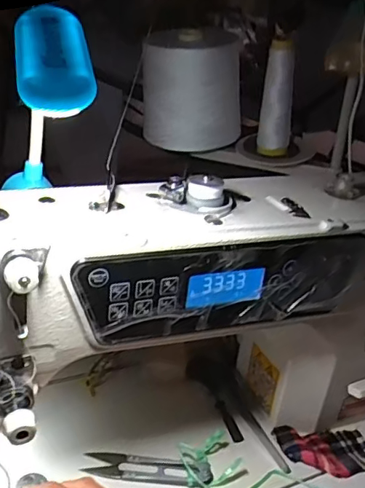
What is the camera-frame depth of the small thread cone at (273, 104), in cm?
77.7
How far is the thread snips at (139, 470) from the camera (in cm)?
42.4
